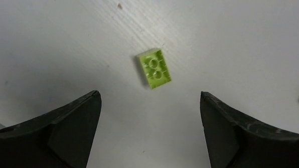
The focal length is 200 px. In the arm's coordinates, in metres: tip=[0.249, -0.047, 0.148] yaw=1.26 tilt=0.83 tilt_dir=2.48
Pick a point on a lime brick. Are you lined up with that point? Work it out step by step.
Lime brick: pixel (156, 68)
Going straight down, the gripper lands at: (120, 75)
Offset right in the picture ≈ 0.044 m
Offset up in the picture ≈ 0.009 m
Picture right, in the arm's axes = (cos(yaw), sin(yaw)) = (cos(1.26), sin(1.26)) = (0.306, 0.952)
Picture up, in the arm's axes = (-sin(yaw), cos(yaw)) = (-0.952, 0.306)
Move = offset right × picture right + offset up × picture up = 0.044 × (0.306, 0.952) + 0.009 × (-0.952, 0.306) = (0.005, 0.045) m
Goal = tip + move = (0.249, -0.047) + (0.005, 0.045) = (0.254, -0.002) m
Distance to move = √(0.005² + 0.045²) = 0.045 m
Lined up (within 0.02 m)? 0.045 ≥ 0.02, so no
